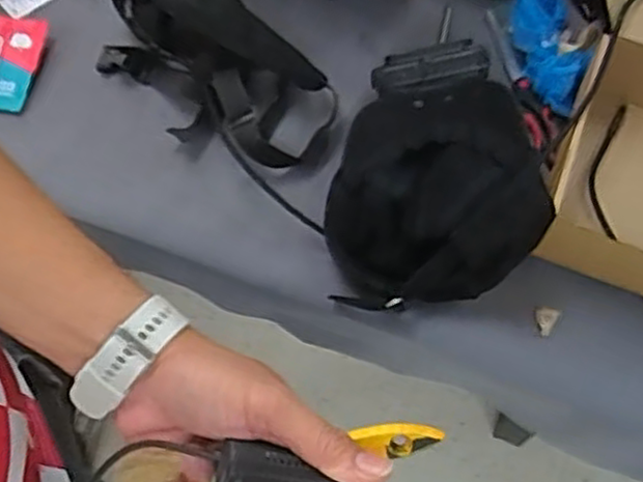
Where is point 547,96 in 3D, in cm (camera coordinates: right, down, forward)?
(21.5, -13.7, 69.6)

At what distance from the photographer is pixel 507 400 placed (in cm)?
63.5

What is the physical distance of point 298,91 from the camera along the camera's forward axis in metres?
0.708

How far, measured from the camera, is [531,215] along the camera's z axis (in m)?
0.548

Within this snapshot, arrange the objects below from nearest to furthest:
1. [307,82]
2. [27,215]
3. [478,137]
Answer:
[27,215], [478,137], [307,82]

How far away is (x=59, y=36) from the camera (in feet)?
2.555

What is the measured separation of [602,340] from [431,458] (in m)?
0.724

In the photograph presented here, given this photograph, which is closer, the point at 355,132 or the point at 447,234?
the point at 447,234

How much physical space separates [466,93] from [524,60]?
10.2 centimetres

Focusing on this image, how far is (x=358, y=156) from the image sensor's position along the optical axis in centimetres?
65.3

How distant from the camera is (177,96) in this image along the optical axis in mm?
725

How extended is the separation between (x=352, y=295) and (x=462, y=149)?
0.158 metres

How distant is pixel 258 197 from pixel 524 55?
297mm

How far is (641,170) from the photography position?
71.7 cm

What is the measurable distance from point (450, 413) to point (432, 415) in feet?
0.106

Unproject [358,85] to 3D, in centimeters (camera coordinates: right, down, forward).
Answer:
(3.7, -15.5, 73.6)

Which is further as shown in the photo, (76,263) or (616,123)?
(616,123)

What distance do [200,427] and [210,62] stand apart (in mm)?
456

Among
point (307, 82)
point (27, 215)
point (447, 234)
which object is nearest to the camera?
point (27, 215)

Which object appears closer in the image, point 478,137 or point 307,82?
point 478,137

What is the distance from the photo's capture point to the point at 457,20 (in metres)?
0.775

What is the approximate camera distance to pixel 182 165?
71.2 centimetres

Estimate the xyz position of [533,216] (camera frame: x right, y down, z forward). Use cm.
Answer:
(16.0, -1.9, 54.8)
